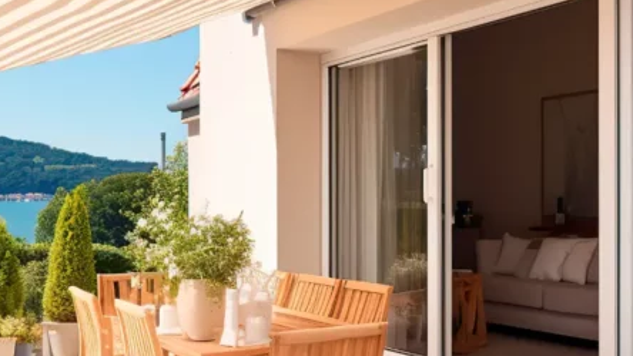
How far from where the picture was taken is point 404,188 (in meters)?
8.52

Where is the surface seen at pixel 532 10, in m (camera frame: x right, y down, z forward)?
(1.64, -1.29, 7.18)

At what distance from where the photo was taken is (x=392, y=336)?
345 inches

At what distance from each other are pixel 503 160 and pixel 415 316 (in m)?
5.36

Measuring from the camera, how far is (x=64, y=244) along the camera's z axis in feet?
34.6

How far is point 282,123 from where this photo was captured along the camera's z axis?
31.1ft

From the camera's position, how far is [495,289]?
37.2 ft

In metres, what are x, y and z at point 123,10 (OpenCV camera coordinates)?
(-1.38, -1.20, 6.43)

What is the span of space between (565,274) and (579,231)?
1.65m

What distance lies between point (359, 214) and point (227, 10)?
243 centimetres

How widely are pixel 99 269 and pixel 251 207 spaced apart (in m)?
8.58

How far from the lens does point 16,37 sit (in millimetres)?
6381

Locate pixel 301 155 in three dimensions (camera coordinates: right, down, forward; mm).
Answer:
(-167, -235, 9633)

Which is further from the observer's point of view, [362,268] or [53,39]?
[362,268]

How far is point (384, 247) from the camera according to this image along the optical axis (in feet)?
29.2

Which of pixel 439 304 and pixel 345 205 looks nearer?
pixel 439 304

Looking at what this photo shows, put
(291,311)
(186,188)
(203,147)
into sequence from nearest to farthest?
(291,311)
(203,147)
(186,188)

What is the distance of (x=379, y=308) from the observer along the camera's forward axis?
21.8ft

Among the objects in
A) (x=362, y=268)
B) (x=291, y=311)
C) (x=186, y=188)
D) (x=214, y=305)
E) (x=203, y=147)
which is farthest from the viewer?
(x=186, y=188)

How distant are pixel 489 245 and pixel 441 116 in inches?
165

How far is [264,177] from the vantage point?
972cm

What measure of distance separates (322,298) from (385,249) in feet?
5.36

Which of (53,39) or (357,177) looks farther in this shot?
(357,177)
